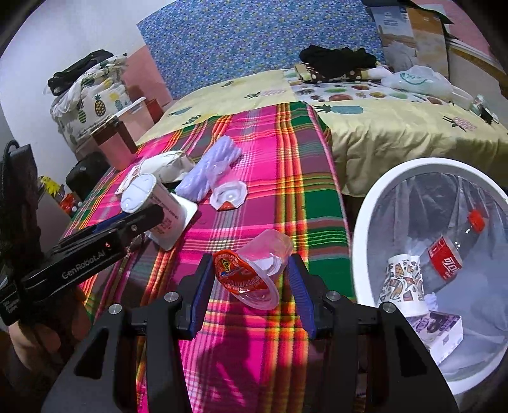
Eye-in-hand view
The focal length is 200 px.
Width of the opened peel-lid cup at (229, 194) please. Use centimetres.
About 4.4 cm.
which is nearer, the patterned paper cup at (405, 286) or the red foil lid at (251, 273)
The red foil lid, it seems.
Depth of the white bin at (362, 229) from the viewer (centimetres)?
About 13.9 cm from the camera.
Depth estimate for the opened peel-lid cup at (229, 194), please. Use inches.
That's 8.9 in.
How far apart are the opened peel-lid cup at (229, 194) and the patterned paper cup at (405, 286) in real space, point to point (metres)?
About 0.236 m apart.
